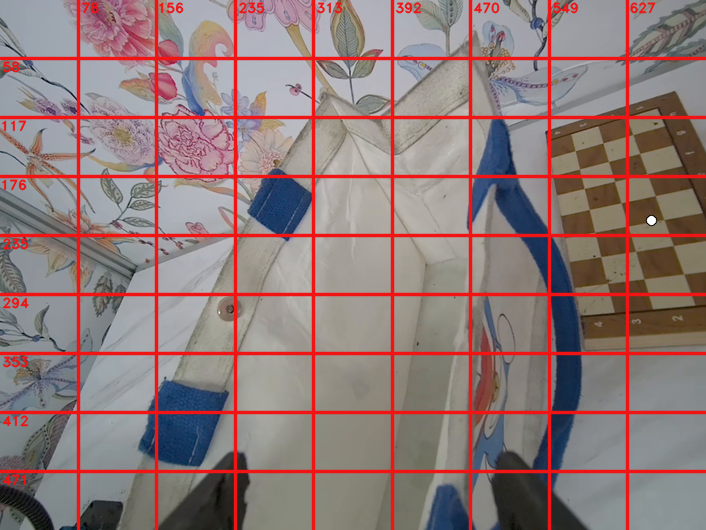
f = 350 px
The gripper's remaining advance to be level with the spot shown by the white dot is 0.23 m.
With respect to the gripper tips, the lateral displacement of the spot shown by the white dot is 0.25 m to the right.
